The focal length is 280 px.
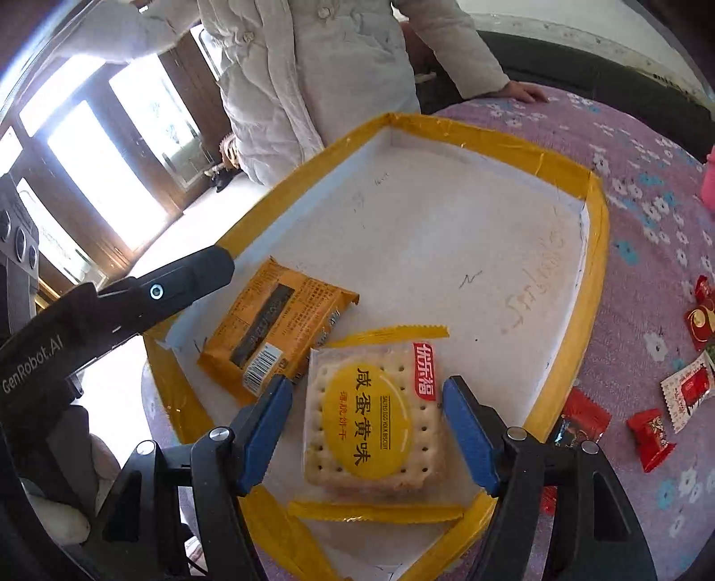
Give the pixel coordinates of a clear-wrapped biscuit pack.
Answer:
(373, 424)

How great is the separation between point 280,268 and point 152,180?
2854mm

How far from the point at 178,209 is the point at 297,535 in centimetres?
304.9

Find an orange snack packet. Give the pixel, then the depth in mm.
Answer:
(272, 326), 156 mm

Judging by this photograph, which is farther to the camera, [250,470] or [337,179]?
[337,179]

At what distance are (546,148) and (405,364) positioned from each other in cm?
29.4

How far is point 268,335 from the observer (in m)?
0.153

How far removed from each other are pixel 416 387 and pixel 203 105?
10.116 ft

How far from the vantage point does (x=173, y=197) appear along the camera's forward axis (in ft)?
6.947

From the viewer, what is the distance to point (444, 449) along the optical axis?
111mm

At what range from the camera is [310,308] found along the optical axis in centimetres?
15.8

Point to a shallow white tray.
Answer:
(447, 214)

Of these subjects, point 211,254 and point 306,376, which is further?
point 306,376

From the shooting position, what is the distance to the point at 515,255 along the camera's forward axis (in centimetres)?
16.8

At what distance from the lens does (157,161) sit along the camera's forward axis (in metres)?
1.797

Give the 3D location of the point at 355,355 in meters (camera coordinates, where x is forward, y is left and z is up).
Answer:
(0.138, 0.004, -0.024)

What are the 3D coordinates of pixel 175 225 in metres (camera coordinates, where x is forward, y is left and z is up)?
(2.143, 1.843, 0.799)

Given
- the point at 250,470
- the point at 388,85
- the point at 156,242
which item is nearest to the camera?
the point at 250,470

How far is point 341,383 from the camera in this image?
13.1cm

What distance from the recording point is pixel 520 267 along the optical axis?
0.163m

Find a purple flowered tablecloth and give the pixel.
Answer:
(634,214)
